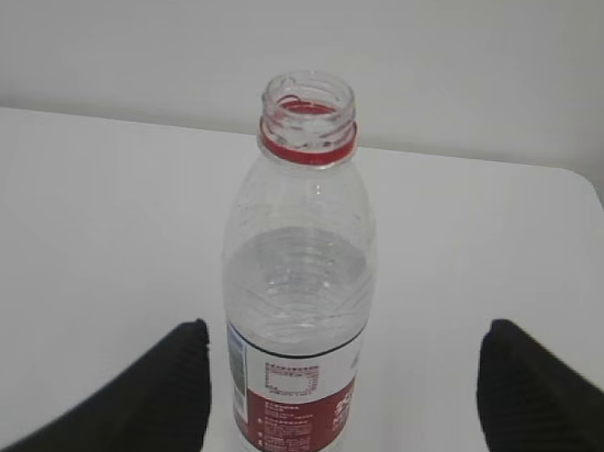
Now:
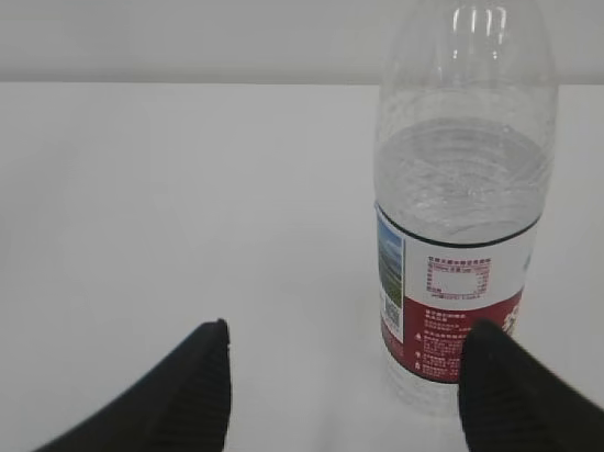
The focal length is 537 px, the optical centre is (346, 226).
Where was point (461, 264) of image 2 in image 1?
[293, 370]
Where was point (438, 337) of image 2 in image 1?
[277, 422]
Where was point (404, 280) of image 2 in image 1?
[246, 376]
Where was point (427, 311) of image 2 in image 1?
[266, 402]
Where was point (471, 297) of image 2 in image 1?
[303, 394]
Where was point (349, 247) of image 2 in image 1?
[216, 307]
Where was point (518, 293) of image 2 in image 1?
[348, 385]
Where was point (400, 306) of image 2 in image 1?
[244, 395]
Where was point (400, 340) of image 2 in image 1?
[245, 421]
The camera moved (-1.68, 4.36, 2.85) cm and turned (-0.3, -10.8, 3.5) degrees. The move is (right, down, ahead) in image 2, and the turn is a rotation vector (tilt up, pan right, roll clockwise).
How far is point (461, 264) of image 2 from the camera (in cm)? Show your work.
Match in image 1: (293, 370)
Lens distortion: small
Corrected for the turn = (293, 370) rotated by (0.3, 10.8, -3.5) degrees = (403, 367)
Disparity in y = 367 - 264 = 103 px
Pixels from centre = 367 - 226 = 141 px
Depth = (focal length × move down - pixels from centre × move ahead) / disparity = (537 × 4.36 - 141 × 2.85) / 103 = (2341.32 - 401.85) / 103 = 1939.47 / 103 = 18.8 cm
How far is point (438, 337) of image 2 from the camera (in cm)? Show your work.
Match in image 1: (277, 422)
Lens distortion: small
Corrected for the turn = (277, 422) rotated by (0.3, 10.8, -3.5) degrees = (391, 419)
Disparity in y = 419 - 337 = 82 px
Pixels from centre = 419 - 226 = 193 px
Depth = (focal length × move down - pixels from centre × move ahead) / disparity = (537 × 4.36 - 193 × 2.85) / 82 = (2341.32 - 550.05) / 82 = 1791.27 / 82 = 21.8 cm
